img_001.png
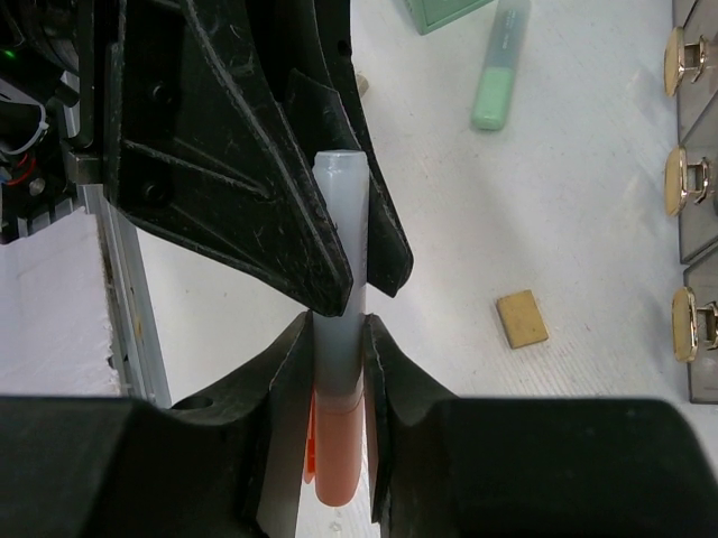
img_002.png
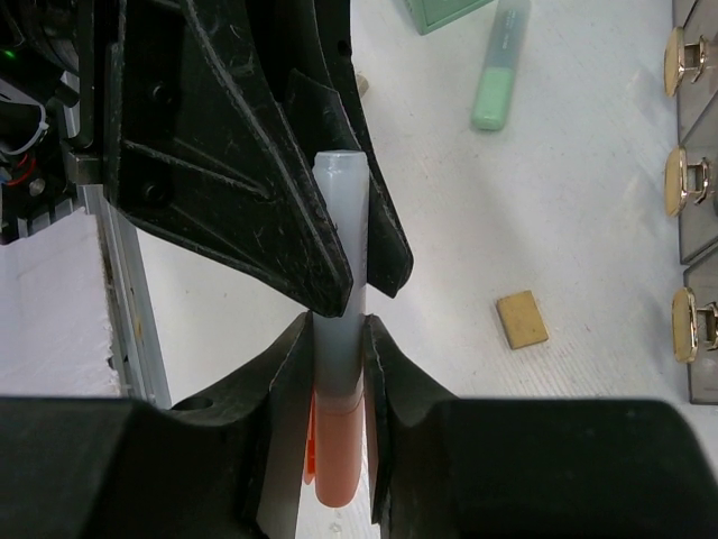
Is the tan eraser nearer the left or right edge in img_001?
Right
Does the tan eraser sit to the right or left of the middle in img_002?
Right
